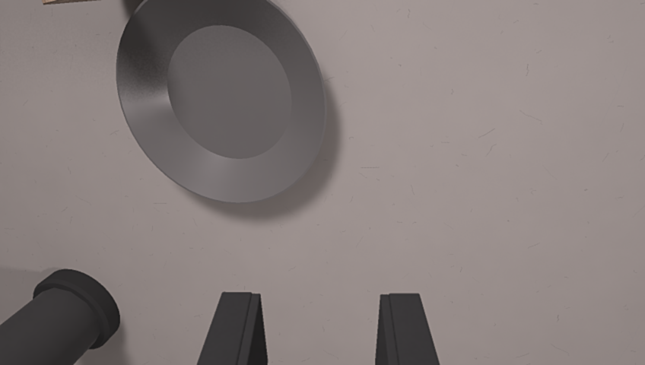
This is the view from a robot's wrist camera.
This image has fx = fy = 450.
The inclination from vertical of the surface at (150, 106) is 59 degrees.
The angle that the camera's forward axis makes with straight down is 29 degrees.
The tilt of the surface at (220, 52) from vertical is 90 degrees.
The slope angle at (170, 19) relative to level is 31 degrees.
